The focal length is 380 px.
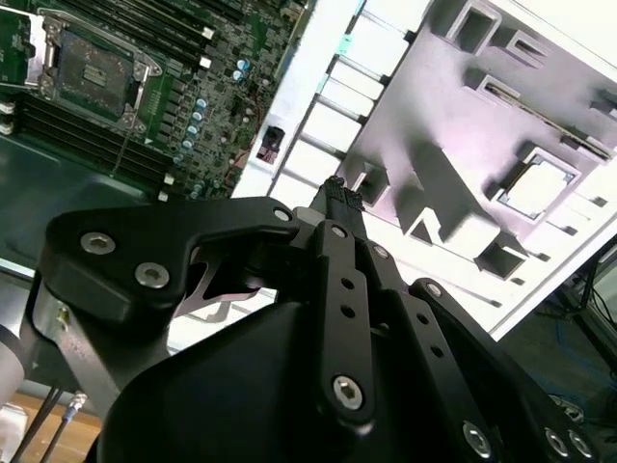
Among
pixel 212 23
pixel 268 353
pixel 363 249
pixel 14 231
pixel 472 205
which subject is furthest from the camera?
pixel 212 23

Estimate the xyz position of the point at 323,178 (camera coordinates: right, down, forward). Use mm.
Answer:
(17, -52, 391)

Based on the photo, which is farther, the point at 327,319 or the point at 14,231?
the point at 14,231

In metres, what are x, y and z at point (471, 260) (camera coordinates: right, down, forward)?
(0.189, 0.036, 0.438)

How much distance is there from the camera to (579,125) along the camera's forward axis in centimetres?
34.5

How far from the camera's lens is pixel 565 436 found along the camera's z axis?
7.9 cm

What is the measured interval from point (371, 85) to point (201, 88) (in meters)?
0.149

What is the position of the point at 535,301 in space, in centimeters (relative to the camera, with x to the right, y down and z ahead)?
(27.9, 8.8, 46.3)

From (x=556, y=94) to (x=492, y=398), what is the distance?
13.32 inches

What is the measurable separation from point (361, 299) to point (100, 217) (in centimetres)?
6.0

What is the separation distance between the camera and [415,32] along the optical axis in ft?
1.041

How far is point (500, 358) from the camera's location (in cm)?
9.7

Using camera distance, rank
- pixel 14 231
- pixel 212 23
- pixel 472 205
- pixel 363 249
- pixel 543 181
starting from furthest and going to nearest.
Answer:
pixel 543 181, pixel 212 23, pixel 14 231, pixel 472 205, pixel 363 249

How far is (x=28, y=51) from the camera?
1.046 ft

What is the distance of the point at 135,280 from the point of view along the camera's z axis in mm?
70

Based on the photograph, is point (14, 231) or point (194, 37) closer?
point (14, 231)

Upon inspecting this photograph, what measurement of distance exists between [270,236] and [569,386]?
2237mm

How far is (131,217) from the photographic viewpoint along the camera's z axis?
0.276ft

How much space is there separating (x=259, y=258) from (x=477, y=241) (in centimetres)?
19.0

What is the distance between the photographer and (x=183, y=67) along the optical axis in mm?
320

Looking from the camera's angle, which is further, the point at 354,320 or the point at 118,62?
the point at 118,62

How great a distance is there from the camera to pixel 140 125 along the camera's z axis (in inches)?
13.65

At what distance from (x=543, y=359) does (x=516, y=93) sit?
5.935ft
